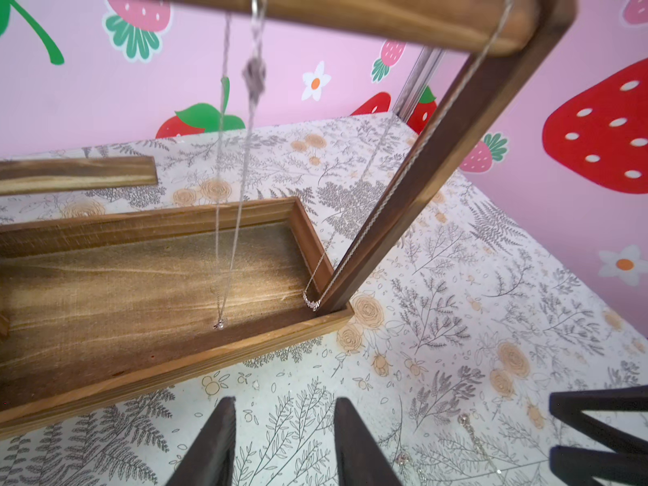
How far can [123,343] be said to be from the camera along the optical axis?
0.664 ft

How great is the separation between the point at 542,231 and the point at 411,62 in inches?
15.44

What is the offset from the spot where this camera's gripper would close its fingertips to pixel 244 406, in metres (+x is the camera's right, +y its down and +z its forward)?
(-0.054, 0.071, 0.118)

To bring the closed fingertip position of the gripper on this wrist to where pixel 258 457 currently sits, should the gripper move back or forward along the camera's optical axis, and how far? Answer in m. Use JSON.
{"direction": "forward", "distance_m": 0.101}

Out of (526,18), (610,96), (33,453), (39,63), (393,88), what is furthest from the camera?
(393,88)

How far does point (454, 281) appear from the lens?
1.211ft

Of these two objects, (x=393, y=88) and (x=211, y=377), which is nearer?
(x=211, y=377)

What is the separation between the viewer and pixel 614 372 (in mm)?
367

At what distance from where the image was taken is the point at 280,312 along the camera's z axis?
0.263 metres

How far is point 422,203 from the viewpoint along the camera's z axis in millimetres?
159

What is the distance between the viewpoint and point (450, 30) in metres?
0.085

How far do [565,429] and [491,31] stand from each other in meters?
0.362

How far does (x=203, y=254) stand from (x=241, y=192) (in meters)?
0.105

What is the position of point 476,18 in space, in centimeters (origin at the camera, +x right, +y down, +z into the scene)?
(4.3, -6.0, 8.6)

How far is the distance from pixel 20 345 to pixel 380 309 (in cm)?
32.0

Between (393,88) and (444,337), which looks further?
(393,88)

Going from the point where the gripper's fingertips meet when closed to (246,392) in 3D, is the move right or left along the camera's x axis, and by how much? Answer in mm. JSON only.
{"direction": "left", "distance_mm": 54}

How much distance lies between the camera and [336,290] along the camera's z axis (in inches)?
9.34

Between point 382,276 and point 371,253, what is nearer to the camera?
point 371,253

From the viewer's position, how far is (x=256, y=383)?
0.223m

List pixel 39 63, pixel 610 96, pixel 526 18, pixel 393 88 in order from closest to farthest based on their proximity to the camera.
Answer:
1. pixel 526 18
2. pixel 39 63
3. pixel 610 96
4. pixel 393 88

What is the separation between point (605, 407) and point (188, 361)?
0.263 metres

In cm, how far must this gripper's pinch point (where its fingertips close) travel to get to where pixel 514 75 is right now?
13.6

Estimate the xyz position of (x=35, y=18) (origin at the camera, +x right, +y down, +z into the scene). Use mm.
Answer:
(-274, -201, 233)

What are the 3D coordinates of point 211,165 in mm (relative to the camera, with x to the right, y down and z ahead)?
(-156, -99, 359)

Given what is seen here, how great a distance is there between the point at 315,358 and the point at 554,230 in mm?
510

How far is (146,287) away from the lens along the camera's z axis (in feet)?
0.764
